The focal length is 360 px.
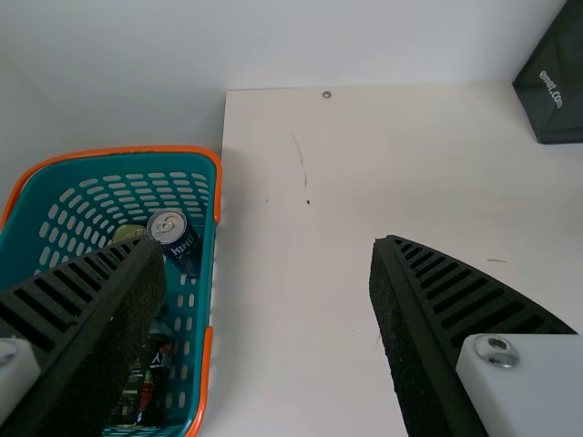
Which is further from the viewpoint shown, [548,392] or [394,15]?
[394,15]

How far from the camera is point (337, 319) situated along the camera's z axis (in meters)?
0.43

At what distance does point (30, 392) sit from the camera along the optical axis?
6.3 cm

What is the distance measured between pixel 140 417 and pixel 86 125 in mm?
517

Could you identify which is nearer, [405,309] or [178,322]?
[405,309]

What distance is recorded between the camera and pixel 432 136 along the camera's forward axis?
0.55 m

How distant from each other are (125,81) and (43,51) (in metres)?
0.12

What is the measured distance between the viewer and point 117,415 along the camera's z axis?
0.45m

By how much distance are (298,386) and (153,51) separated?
1.668ft

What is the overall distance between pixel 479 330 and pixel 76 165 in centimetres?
56.7

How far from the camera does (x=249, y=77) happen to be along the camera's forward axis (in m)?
0.58

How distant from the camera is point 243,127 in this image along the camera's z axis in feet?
1.86

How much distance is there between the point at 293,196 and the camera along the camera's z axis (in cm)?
50.8

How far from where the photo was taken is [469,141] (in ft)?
1.77

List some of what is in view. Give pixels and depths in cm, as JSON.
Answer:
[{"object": "coffee bottle", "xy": [158, 369], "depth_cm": 48.8}]

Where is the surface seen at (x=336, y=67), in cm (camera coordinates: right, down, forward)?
(7.2, -23.3, 56.8)

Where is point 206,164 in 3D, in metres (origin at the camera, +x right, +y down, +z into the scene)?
(-0.118, -0.067, 0.492)

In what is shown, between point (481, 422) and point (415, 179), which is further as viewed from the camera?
point (415, 179)
